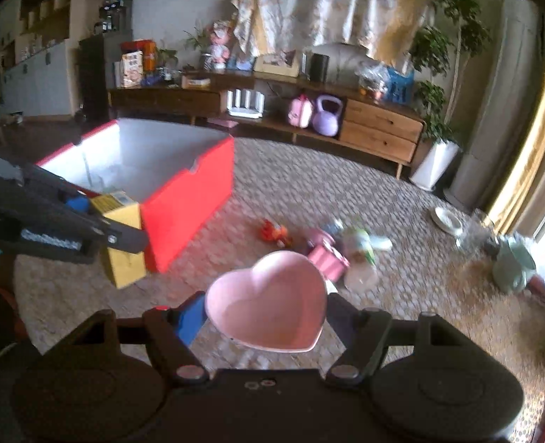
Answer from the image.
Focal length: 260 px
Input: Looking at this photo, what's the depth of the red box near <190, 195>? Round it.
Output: I'd estimate 32 cm.
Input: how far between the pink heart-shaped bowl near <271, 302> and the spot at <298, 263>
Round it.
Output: About 3 cm, straight-line.
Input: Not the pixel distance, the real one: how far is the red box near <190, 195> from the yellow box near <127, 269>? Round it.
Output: Just about 16 cm.
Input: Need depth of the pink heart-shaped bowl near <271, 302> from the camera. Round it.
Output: Roughly 14 cm.
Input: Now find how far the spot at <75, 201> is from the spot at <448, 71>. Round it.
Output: Best guess: 191 cm.
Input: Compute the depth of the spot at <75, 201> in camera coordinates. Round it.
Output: It's 15 cm away.
